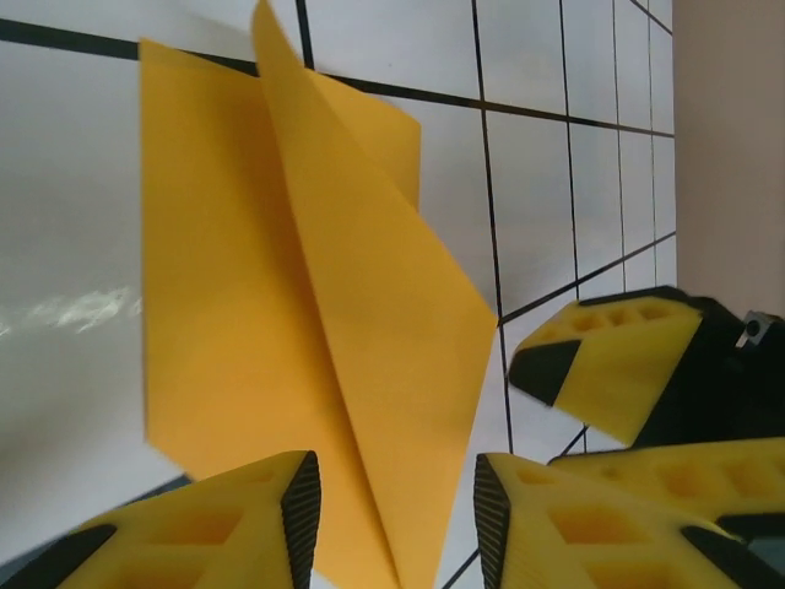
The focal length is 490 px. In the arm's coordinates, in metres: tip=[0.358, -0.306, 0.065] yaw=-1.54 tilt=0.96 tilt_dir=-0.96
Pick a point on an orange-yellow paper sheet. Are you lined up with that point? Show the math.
Orange-yellow paper sheet: pixel (314, 322)
Spot straight below the gripper: (238, 426)
Gap right in the image ≈ 0.026 m
Gap up in the image ≈ 0.026 m
Image right, in the arm's axes = (cos(yaw), sin(yaw)) = (cos(-1.54), sin(-1.54)) = (0.031, -1.000)
Image up, in the arm's axes = (-sin(yaw), cos(yaw)) = (1.000, 0.031)
Move = gap right · image right + gap up · image up = 0.026 · (0.031, -1.000) + 0.026 · (1.000, 0.031) = (0.027, -0.025) m
Target = tip + move = (0.358, -0.306) + (0.027, -0.025) = (0.385, -0.331) m
Length of the move = √(0.027² + (-0.025)²) = 0.037 m
Lined up (within 0.02 m)? 0.037 ≥ 0.02, so no
